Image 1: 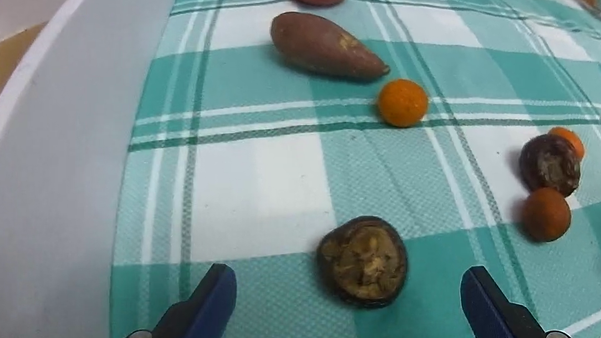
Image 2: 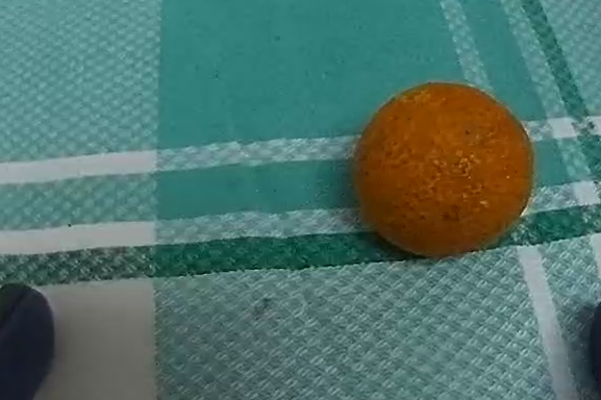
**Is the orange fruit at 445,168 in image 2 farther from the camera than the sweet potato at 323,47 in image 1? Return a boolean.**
false

